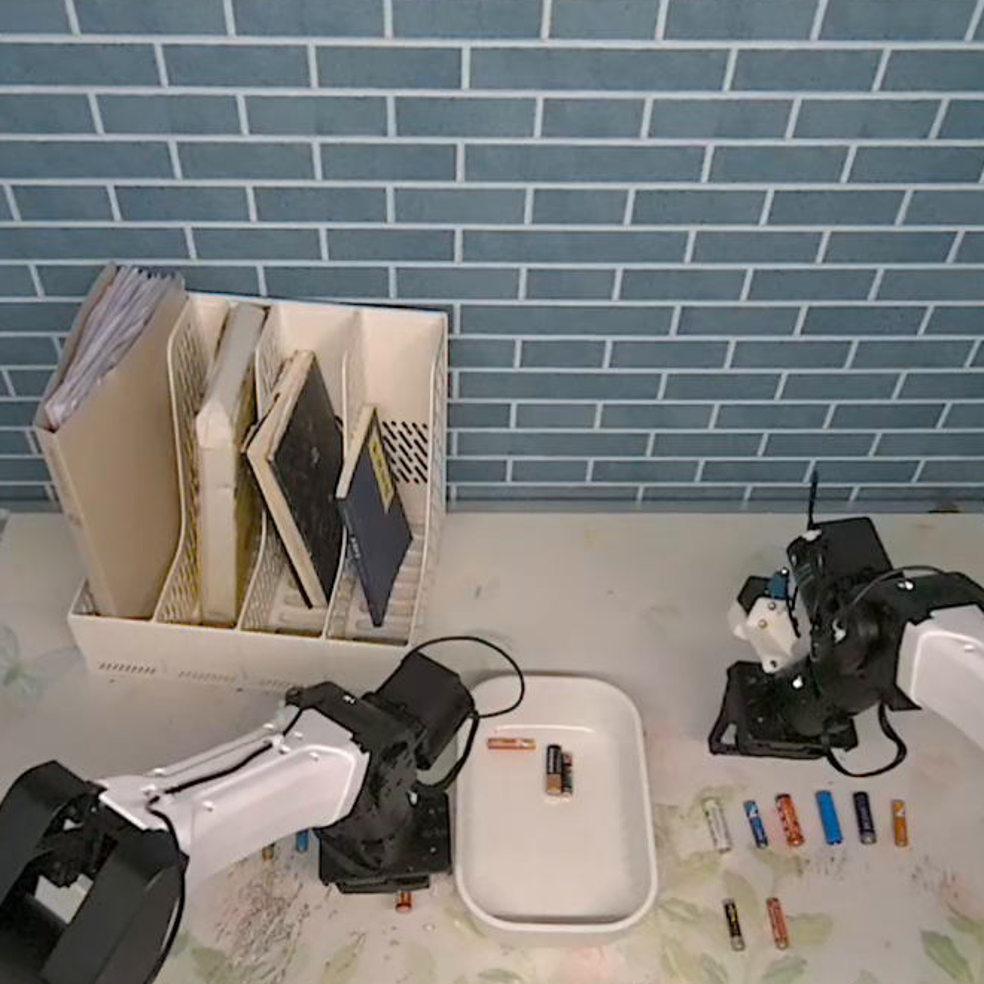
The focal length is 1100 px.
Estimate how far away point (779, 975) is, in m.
0.90
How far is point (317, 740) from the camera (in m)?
0.65
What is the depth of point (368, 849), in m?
0.79
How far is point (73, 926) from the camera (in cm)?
48.4
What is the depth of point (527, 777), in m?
1.02
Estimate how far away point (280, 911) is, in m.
0.93
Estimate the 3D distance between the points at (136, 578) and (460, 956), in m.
0.46
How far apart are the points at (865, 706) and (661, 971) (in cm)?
29.0
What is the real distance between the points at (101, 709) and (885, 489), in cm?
89.3
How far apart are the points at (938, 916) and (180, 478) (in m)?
0.79
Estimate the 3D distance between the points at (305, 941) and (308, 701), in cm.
31.9
